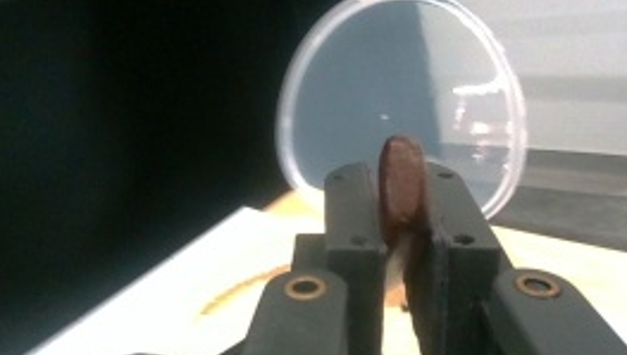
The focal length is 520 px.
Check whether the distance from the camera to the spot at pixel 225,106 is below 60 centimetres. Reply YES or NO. NO
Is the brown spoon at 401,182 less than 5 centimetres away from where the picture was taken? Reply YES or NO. NO
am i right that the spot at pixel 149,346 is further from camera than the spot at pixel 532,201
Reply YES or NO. NO
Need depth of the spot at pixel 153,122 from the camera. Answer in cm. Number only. 127.6
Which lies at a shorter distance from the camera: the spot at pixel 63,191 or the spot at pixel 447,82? spot at pixel 447,82
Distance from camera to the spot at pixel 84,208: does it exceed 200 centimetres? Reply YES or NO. NO
